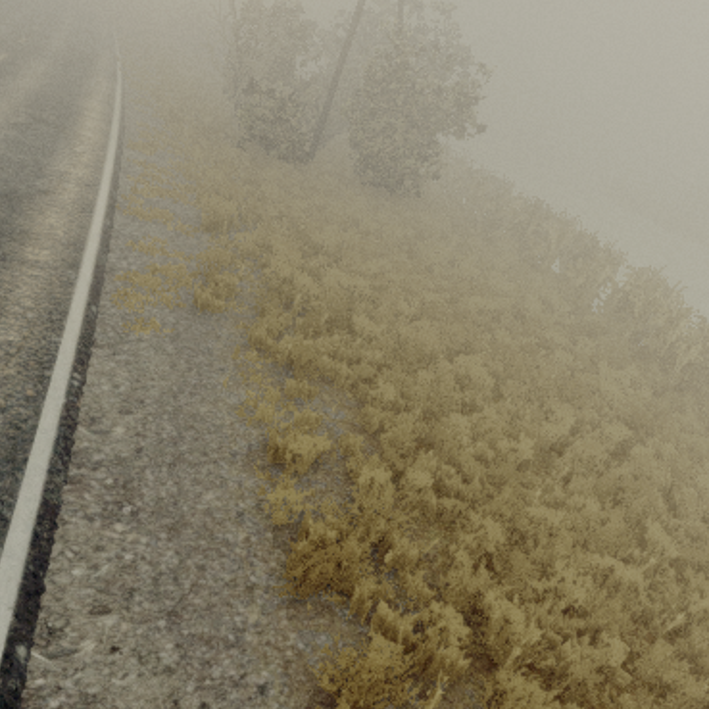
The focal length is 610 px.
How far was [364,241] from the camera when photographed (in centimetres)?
1574

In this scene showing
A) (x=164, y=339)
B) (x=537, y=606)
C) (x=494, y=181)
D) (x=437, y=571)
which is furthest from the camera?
(x=494, y=181)

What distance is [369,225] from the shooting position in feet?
60.4

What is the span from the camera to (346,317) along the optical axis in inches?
458

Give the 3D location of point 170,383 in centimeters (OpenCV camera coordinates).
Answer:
(-235, 37, 859)

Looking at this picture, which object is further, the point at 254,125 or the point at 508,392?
the point at 254,125

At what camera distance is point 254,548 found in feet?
20.8

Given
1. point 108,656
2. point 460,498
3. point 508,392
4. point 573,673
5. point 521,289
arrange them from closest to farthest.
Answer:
point 108,656
point 573,673
point 460,498
point 508,392
point 521,289

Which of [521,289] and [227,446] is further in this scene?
[521,289]

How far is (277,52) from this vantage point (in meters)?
24.3

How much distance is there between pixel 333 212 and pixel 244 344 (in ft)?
30.4

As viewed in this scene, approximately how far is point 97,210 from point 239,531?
895 cm

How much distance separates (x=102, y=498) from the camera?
646 cm

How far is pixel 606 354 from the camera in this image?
13.7 metres

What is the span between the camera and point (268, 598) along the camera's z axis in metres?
5.84

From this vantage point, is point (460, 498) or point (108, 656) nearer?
point (108, 656)

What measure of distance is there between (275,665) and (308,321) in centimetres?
636

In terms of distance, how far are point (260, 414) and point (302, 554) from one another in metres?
2.81

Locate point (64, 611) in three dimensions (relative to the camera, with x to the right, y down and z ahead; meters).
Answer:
(-2.23, 2.02, 5.26)

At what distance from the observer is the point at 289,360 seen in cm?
995

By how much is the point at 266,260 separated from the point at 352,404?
4.90 meters

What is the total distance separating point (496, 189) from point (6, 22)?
24.4m
